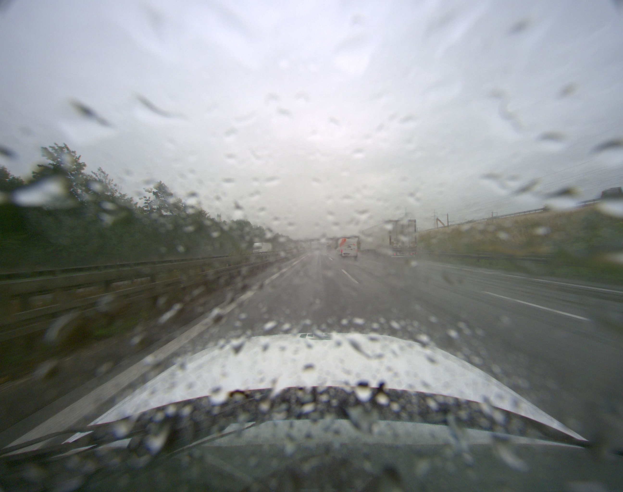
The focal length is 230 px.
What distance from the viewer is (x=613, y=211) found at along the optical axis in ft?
52.7

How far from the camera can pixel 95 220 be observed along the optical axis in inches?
1186

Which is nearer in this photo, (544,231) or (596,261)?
(596,261)

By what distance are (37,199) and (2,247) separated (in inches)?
257

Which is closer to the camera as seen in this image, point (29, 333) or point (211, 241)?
point (29, 333)

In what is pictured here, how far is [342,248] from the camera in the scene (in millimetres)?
25461

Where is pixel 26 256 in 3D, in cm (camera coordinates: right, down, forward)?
(-2839, 116, 2283)

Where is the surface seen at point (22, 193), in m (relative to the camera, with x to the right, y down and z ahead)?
(-31.55, -5.42, 25.07)

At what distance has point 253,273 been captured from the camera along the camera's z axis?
14.0 m

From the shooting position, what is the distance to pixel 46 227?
25.1 metres

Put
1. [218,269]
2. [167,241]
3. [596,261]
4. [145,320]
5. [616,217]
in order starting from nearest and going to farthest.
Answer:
1. [145,320]
2. [218,269]
3. [596,261]
4. [616,217]
5. [167,241]

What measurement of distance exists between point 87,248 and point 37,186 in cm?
1147

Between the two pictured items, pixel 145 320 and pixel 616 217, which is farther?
pixel 616 217

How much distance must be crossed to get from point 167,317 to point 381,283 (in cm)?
1894

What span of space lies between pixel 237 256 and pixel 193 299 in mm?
5466

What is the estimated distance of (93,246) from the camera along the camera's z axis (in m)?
27.2

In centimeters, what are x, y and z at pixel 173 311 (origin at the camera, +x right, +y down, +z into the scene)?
(-355, 165, 582)

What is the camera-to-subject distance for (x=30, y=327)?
3202mm

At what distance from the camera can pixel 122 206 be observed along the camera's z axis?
37985mm

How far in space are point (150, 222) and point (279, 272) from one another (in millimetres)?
41424

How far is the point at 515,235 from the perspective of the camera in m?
21.0

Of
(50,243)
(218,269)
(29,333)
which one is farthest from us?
(50,243)

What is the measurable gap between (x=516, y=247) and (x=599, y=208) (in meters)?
5.22
